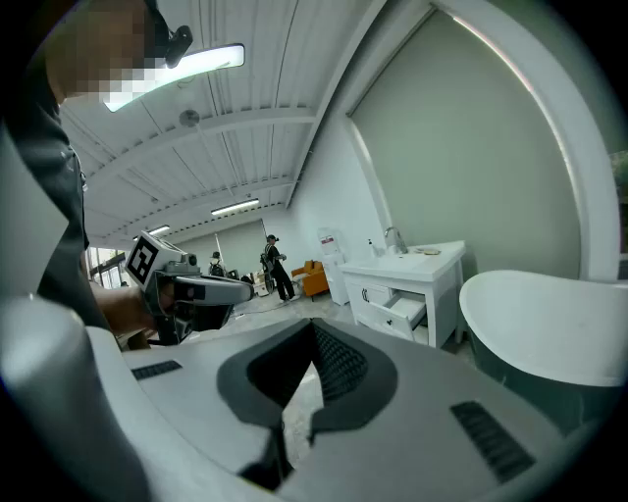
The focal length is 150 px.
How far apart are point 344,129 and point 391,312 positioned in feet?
6.291

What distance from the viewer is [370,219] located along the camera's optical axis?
1588 millimetres

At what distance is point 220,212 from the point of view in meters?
3.183

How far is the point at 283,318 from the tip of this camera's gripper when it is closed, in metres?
2.597

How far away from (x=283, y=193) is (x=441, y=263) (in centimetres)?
434.5

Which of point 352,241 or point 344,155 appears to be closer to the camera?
point 344,155

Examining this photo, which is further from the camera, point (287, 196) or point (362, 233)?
point (287, 196)

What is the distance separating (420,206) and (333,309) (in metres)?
1.850

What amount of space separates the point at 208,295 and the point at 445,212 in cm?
145.5

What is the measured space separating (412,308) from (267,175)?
3.525 meters

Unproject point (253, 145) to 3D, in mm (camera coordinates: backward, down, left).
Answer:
(-2014, -1635, 964)

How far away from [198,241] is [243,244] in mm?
1542

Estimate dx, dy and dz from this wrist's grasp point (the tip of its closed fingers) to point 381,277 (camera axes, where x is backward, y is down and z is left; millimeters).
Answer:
(-876, 164, -483)

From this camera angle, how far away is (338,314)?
2026mm

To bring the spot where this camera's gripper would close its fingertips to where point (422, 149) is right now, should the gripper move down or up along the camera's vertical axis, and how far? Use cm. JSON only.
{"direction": "up", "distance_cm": 86.2}

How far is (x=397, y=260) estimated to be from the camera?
1.184 meters

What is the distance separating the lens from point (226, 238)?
4.214 metres

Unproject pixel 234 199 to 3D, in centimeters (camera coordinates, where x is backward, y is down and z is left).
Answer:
(-351.8, -125.1, 208.5)

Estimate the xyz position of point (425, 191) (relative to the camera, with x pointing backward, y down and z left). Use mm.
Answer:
(-1050, -476, -955)

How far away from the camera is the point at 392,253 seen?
1308mm

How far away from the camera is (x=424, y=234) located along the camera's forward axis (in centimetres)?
117.8

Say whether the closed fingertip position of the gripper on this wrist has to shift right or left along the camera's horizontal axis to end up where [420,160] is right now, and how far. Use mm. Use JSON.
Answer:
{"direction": "right", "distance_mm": 908}

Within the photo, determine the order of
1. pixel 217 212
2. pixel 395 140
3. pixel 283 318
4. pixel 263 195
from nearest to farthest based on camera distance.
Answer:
pixel 395 140, pixel 283 318, pixel 217 212, pixel 263 195

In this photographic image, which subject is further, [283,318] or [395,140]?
[283,318]

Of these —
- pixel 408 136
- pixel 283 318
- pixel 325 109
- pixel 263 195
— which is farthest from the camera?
pixel 263 195

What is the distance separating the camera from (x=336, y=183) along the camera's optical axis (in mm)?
2043

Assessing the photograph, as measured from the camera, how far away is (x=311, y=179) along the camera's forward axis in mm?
2794
